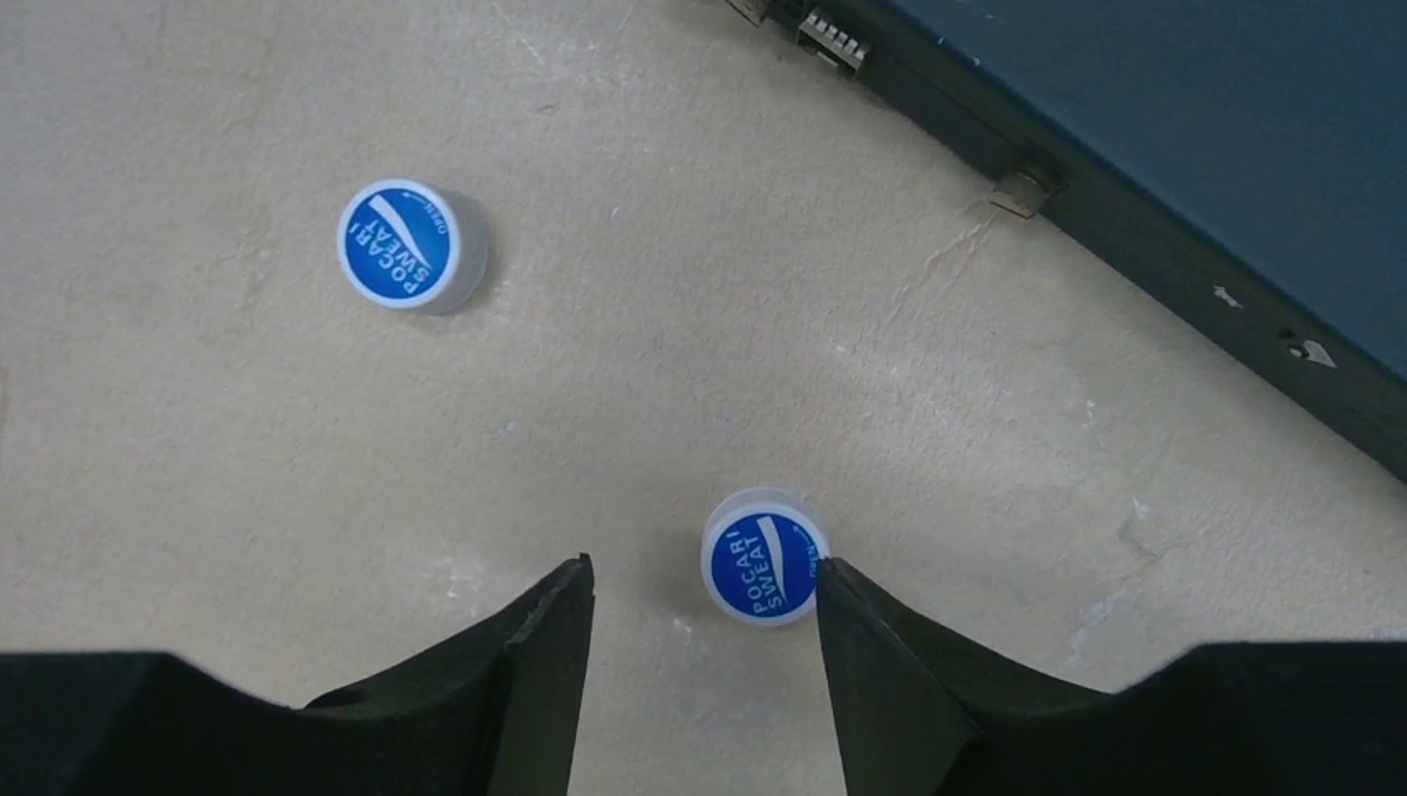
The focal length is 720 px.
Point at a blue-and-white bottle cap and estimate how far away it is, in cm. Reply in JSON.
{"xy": [412, 247], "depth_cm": 15.9}
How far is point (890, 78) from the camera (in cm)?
14.9
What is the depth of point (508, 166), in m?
0.172
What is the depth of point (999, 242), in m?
0.167
